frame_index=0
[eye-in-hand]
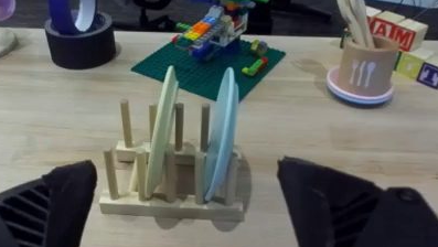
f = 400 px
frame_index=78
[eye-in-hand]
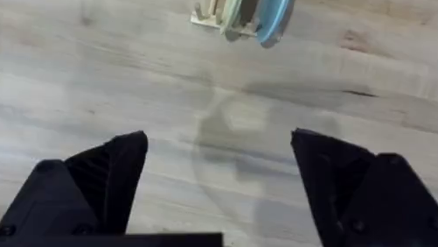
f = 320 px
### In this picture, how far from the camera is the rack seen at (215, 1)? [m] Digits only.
0.442

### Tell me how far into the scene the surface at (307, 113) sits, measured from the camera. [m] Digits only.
0.461

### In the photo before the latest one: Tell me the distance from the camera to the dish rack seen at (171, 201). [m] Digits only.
0.349

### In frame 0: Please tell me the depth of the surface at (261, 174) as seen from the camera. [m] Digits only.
0.404

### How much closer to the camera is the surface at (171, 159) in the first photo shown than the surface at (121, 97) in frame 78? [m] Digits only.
0.132

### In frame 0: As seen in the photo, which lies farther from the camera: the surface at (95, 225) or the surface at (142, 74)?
surface at (142, 74)

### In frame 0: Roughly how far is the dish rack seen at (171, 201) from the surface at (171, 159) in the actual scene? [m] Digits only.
0.041

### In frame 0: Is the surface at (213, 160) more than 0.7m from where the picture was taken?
no

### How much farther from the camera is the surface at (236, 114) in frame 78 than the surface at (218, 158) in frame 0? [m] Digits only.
0.170

